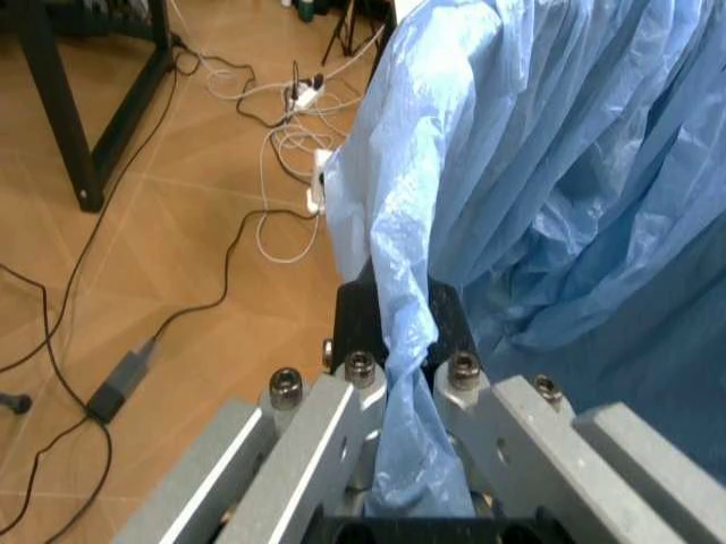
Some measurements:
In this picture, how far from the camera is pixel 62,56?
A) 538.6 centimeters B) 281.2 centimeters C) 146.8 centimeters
C
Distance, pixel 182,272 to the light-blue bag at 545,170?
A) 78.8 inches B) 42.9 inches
B
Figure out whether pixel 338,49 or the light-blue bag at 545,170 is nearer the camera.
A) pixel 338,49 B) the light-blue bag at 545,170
B
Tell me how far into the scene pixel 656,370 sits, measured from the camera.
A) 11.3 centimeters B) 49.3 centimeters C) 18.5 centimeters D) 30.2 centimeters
C
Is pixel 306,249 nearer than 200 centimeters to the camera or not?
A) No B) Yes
B
